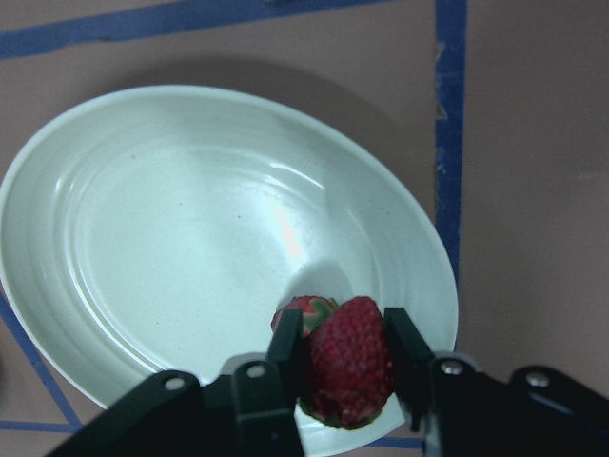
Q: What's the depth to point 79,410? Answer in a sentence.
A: From the lens, point 79,410 is about 285 millimeters away.
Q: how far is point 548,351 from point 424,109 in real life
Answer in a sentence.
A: Going straight from point 424,109 to point 548,351 covers 132 millimeters.
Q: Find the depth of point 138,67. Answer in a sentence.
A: Point 138,67 sits 163 millimeters from the camera.
